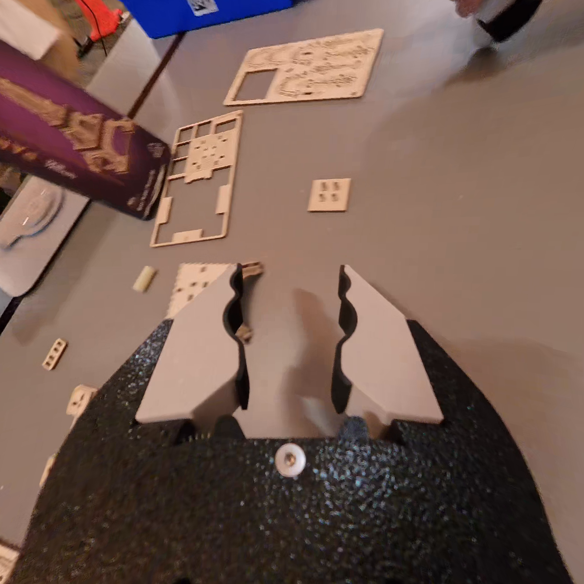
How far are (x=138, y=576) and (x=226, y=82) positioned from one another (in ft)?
1.374

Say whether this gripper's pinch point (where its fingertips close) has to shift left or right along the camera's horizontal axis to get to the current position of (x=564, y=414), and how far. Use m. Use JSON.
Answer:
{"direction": "right", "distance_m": 0.145}

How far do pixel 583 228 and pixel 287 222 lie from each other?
0.199 m

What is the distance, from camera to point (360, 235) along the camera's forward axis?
196 mm

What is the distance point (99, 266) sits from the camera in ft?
0.919

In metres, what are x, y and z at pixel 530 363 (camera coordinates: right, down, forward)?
(0.137, 0.041, 0.141)

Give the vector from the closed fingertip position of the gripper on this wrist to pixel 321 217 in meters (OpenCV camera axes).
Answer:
(0.026, -0.050, 0.060)

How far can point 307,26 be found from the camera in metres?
0.296

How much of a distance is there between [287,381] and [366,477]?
13.7 centimetres

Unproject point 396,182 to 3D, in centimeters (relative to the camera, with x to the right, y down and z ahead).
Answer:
(8.5, -8.9, 20.0)

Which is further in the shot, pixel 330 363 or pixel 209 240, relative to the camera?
pixel 209 240

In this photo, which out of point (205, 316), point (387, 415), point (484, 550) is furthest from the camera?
point (205, 316)

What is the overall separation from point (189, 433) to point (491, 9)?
12.82 inches

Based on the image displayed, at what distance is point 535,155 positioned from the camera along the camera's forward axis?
6.86 inches

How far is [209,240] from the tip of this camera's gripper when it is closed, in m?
0.127

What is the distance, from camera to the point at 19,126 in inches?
8.19

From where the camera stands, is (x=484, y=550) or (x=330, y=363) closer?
(x=484, y=550)

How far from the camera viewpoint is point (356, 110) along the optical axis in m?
0.236

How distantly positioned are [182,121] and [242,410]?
0.350 meters

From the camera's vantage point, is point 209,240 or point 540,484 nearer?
point 540,484

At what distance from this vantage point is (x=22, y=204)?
36.4cm

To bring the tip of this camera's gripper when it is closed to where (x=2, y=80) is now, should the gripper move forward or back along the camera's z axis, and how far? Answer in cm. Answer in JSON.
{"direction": "forward", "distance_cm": 4.8}

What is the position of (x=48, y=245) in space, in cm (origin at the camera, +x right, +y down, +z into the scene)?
(-31.4, -6.1, 31.6)

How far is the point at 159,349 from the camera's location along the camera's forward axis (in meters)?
0.080

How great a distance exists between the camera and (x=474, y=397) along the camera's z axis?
6.7 cm

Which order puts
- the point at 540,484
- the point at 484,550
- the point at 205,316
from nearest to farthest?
the point at 484,550 < the point at 205,316 < the point at 540,484

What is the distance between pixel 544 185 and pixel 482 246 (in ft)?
0.192
